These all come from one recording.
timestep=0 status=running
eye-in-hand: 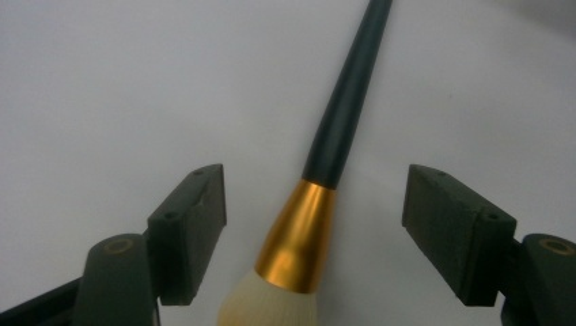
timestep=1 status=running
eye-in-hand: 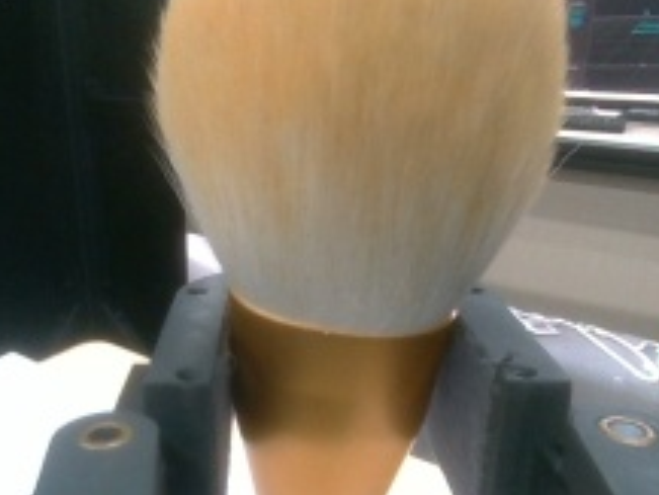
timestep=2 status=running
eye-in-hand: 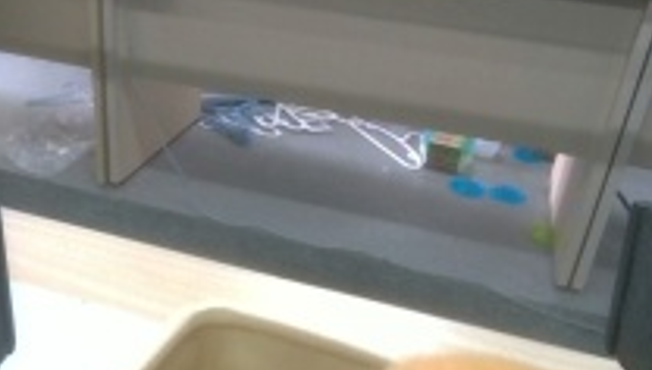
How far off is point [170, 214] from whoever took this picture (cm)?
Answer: Point [170, 214] sits about 174.5 cm away.
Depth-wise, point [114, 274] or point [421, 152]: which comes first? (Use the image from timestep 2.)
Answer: Point [114, 274] is nearer the lens.
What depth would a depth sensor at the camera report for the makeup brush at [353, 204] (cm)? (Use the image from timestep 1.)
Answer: Around 7.2 cm.
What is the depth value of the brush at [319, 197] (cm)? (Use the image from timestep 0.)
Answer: Estimated at 13.5 cm.
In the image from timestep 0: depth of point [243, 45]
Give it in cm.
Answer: I'd estimate 14.8 cm.
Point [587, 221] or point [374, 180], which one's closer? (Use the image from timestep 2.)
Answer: That's point [587, 221].
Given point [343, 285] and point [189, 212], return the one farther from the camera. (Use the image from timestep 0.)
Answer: Point [343, 285] is further away.
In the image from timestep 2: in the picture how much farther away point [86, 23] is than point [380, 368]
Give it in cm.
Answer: Around 141.0 cm deeper.
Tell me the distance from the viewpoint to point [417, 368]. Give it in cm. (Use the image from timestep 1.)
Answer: Close to 8.7 cm.
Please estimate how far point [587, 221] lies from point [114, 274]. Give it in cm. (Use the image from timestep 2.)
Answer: Around 136.1 cm.
